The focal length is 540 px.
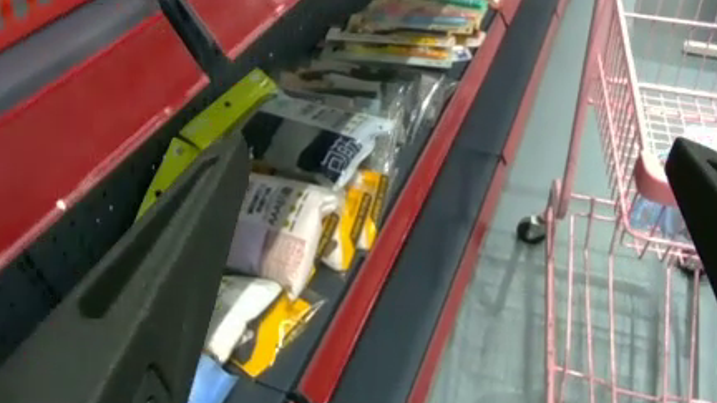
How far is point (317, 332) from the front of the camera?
612mm

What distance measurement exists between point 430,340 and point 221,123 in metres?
0.54

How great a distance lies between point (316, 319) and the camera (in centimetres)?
62.1

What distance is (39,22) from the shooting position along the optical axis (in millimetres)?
254

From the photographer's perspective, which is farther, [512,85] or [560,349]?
[512,85]

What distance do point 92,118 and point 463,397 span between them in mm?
959

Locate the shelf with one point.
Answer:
(387, 284)

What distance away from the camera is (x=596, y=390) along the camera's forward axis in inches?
40.20

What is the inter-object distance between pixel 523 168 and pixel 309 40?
0.73 m

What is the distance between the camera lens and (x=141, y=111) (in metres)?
0.26

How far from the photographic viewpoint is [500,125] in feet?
4.59

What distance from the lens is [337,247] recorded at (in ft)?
2.15

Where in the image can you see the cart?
(619, 53)

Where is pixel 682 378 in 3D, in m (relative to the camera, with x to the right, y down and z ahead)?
(0.637, 0.350, 1.025)

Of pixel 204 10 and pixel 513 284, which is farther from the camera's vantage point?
pixel 513 284

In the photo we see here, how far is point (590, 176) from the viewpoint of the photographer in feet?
4.75

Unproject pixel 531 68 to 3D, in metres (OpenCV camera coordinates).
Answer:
(0.512, -0.390, 1.559)

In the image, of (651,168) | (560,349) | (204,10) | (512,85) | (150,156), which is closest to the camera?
(204,10)

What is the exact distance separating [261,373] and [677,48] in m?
1.85
